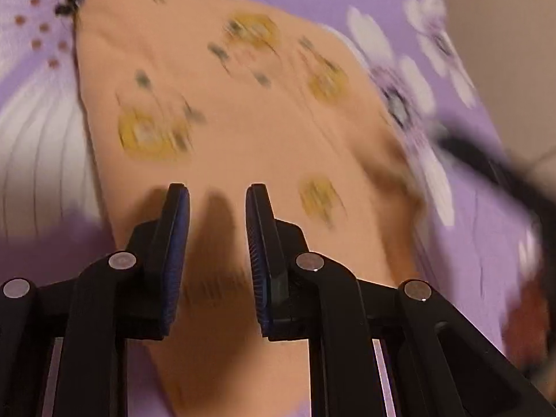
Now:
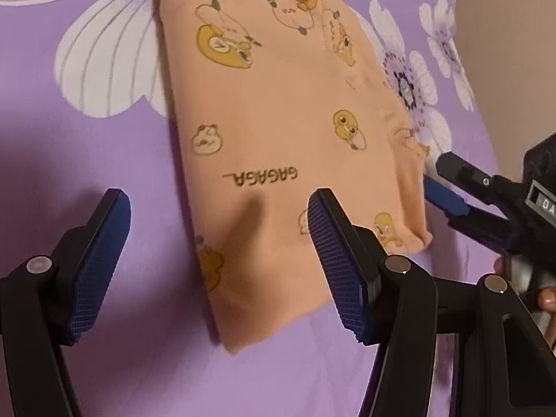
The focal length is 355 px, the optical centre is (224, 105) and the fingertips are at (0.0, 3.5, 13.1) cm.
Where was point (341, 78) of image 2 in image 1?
[310, 128]
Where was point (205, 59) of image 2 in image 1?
[130, 155]
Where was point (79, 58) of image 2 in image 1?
out of view
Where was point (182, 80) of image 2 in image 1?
[108, 185]
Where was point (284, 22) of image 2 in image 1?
[237, 73]
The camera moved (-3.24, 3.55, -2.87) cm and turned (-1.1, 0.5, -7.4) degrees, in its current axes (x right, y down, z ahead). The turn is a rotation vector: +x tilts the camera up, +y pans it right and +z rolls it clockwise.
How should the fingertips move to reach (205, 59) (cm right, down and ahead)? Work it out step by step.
Same point in image 1: (130, 155)
Lens distortion: small
With the camera's turn undone = (130, 155) rotated by (1.1, -0.5, 7.4) degrees = (122, 135)
Shift in x = 122 - 205 = -83 px
Pixels from centre = 122 - 224 = -102 px
Depth = (focal length × move right - pixels from centre × move ahead) / shift = (355 × (-3.24) - (-102) × (-2.87)) / (-83) = (-1150.2 - 292.74) / (-83) = -1442.94 / (-83) = 17.4 cm
Right of the camera = (x - centre x) × depth / focal length = (205 - 224) × 17.4 / 355 = -0.9 cm
Down from the camera = (y - centre y) × depth / focal length = (59 - 105) × 17.4 / 355 = -2.3 cm
From the fingertips = (right, down, depth) - fingertips = (-0.9, -2.3, 17.4) - (0.0, 3.5, 13.1) = (-0.9, -5.8, 4.3) cm
If I closed now, would that point be between the fingertips? no
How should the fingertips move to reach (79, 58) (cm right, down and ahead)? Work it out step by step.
Same point in image 1: out of view, so can't triangulate
Depth by eye ≈ 15.4 cm
Right of the camera ≈ -6.7 cm
Down from the camera ≈ -2.2 cm
From the fingertips = (right, down, depth) - fingertips = (-6.7, -2.2, 15.4) - (0.0, 3.5, 13.1) = (-6.7, -5.7, 2.3) cm
If I closed now, would that point be between the fingertips? no
